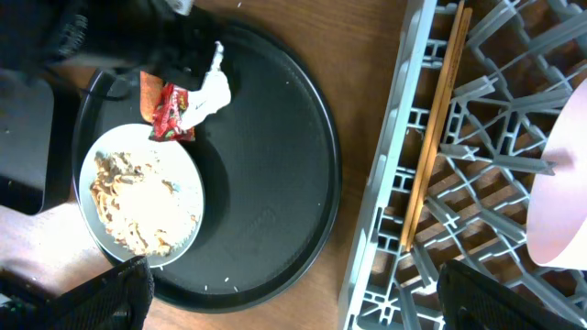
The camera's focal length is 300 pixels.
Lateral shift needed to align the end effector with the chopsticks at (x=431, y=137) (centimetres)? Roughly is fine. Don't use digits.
right by fourteen centimetres
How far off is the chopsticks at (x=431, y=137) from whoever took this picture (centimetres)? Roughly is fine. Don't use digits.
twenty-nine centimetres
